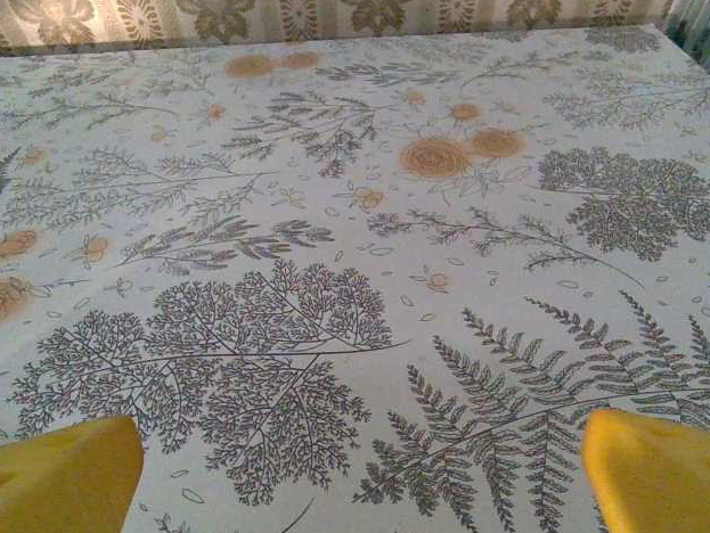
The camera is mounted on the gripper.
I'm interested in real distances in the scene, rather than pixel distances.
distance from the spot at column 489, row 466 to the spot at column 2, row 349?
=> Roughly 20.5 cm in a straight line.
How far away does the spot at column 249, row 417 sit from the point where this was shot?
=> About 16.8 cm.
What's the z-distance of the spot at column 503, row 392 from the camera?
=> Approximately 17.1 cm.
How far away from the viewer does the spot at column 2, row 349 sit?
=> That's 19.1 cm.
Identify whichever of the spot at column 590, row 326 and the spot at column 489, row 466 lies farther from the camera.
=> The spot at column 590, row 326 is the more distant one.
Camera distance of the spot at column 243, row 383?
=> 17.7 cm or so.
Distance, the spot at column 503, row 392 to the spot at column 249, row 417?
=> The distance is about 9.8 cm.
What's the z-distance of the spot at column 332, row 457 from the camera?
=> Roughly 15.7 cm from the viewpoint.
